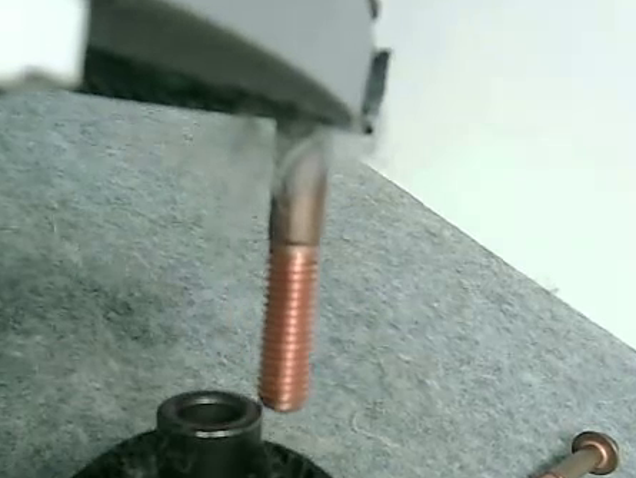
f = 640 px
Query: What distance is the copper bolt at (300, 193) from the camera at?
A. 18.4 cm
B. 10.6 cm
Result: B
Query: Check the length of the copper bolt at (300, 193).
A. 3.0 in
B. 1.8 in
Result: B
